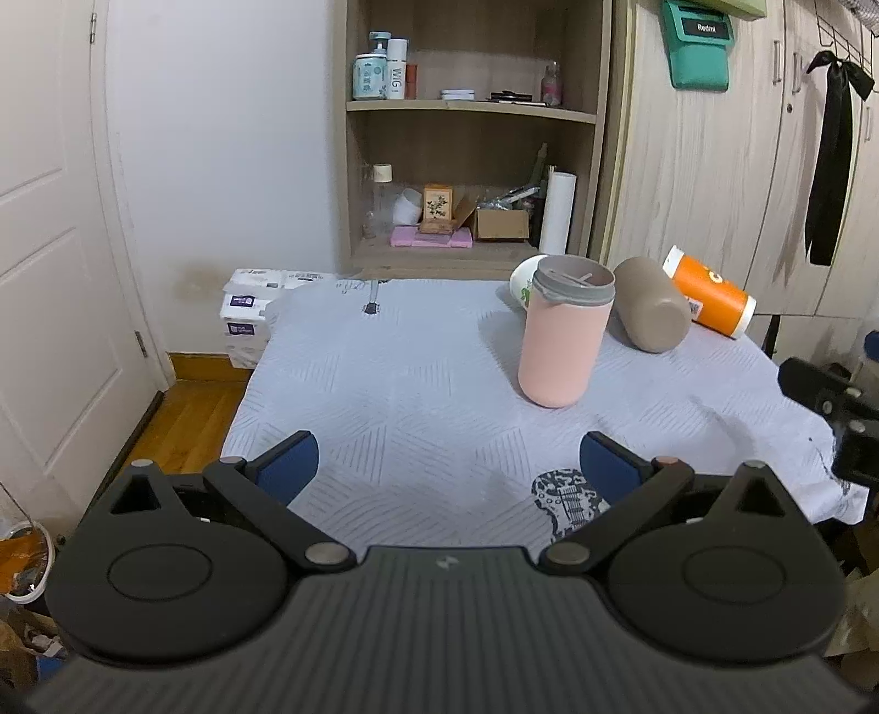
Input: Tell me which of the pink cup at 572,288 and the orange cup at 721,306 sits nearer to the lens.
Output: The pink cup
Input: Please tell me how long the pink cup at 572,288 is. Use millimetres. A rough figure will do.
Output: Approximately 123 millimeters
